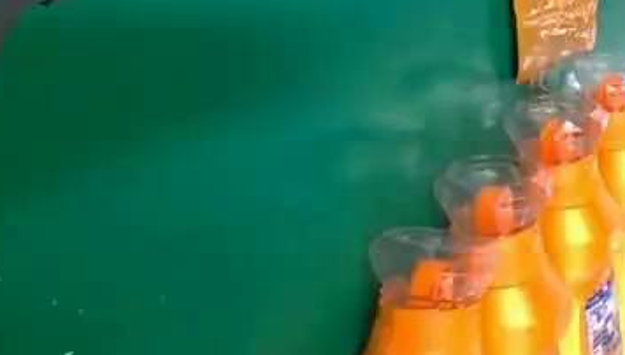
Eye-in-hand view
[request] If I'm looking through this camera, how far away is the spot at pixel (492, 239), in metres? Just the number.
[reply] 0.379
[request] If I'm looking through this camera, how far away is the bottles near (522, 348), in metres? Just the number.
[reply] 0.386
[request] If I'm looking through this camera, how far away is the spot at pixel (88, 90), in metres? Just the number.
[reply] 0.257
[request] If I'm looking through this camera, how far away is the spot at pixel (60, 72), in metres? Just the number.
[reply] 0.249
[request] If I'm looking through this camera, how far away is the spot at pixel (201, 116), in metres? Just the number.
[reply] 0.293
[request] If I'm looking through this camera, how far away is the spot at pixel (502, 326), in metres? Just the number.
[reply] 0.383
